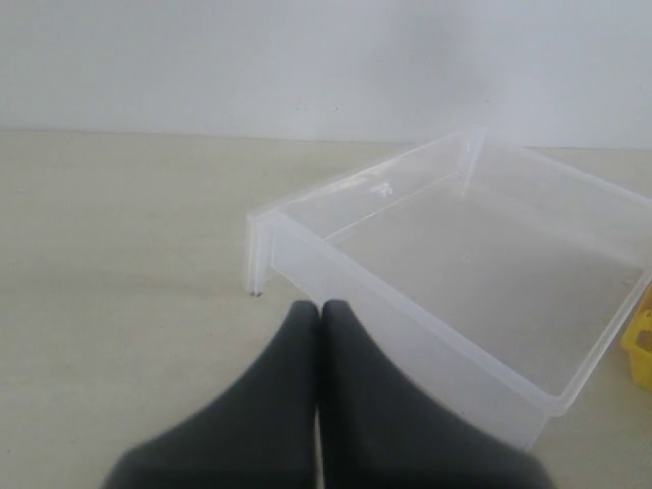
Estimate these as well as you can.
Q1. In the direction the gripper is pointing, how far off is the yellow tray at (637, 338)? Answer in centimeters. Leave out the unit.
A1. 19.9

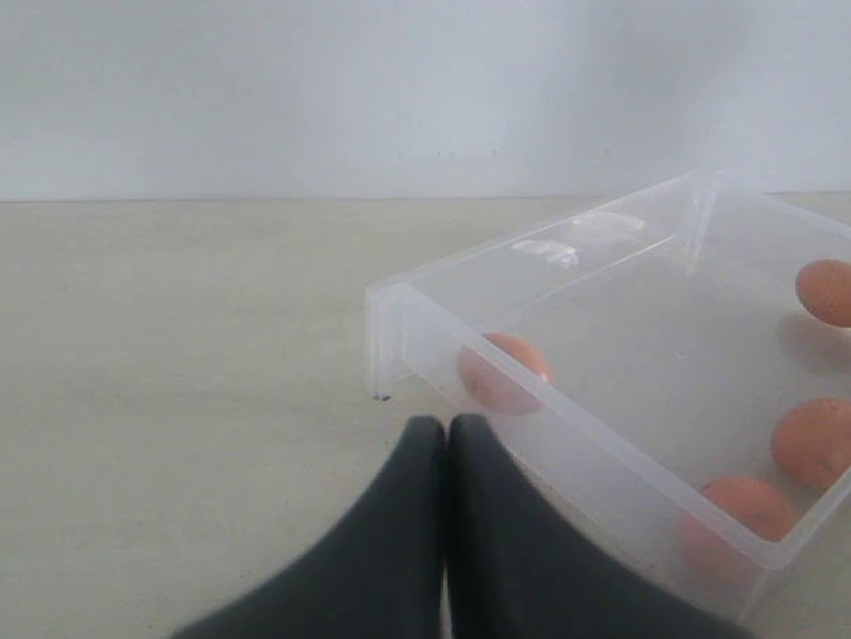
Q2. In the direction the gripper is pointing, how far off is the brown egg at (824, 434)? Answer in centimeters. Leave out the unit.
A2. 16.4

